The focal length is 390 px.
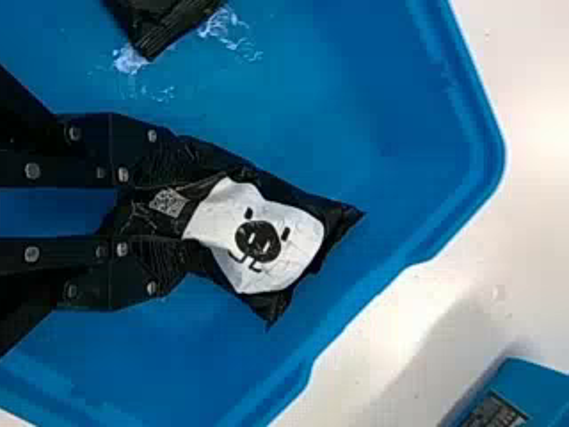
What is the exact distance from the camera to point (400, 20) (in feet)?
0.590

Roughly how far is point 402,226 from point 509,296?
212 mm

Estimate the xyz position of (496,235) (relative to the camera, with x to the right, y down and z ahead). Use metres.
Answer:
(0.187, 0.020, 0.323)

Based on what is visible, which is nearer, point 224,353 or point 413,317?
point 224,353

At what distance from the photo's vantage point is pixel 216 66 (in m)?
0.212

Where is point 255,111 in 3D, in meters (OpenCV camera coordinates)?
(-0.016, -0.059, 0.224)

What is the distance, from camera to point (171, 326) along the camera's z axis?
229 millimetres

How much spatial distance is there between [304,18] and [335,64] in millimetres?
31

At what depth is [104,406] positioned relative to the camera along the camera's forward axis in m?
0.172

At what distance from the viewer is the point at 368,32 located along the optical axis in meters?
0.199

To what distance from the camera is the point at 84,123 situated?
0.454 feet

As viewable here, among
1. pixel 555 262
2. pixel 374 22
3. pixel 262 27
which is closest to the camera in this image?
pixel 374 22

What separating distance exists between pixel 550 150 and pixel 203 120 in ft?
0.997

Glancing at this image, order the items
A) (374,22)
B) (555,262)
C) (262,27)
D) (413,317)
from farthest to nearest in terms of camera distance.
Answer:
1. (555,262)
2. (413,317)
3. (262,27)
4. (374,22)

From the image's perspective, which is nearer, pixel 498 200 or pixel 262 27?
pixel 262 27

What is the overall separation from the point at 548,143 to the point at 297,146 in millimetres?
243

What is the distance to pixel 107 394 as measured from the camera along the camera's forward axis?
0.582ft

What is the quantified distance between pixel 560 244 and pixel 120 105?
1.313 feet

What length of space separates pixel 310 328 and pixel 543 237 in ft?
0.919

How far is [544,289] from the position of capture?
36.4 centimetres

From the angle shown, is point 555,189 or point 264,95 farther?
point 555,189

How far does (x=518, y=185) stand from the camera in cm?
31.9

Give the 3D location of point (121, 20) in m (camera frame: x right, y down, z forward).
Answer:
(-0.076, -0.091, 0.187)
